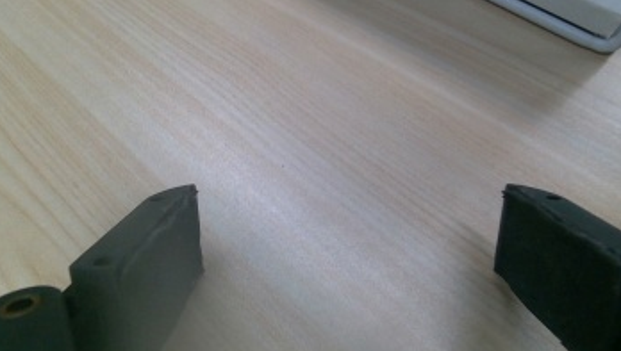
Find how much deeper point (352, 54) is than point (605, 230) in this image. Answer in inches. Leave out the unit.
3.1
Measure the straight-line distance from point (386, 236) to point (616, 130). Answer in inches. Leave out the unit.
3.5
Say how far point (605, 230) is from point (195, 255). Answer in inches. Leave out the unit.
3.3
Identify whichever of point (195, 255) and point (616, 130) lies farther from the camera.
point (616, 130)
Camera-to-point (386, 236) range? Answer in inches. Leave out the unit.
4.4
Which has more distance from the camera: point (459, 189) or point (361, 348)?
point (459, 189)
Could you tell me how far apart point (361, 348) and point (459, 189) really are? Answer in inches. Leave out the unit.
2.2
